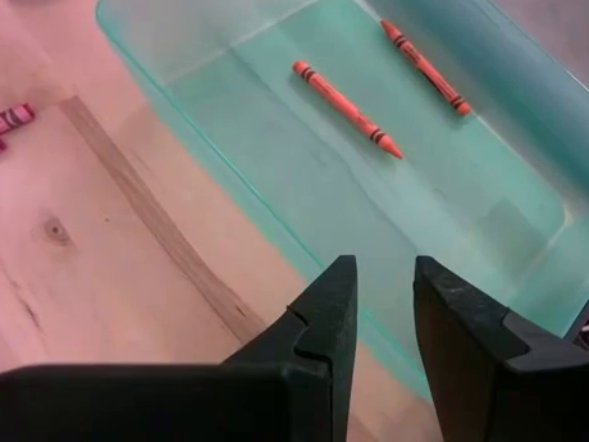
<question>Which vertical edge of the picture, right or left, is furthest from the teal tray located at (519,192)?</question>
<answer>Left</answer>
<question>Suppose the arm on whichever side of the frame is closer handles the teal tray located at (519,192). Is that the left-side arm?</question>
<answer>No</answer>
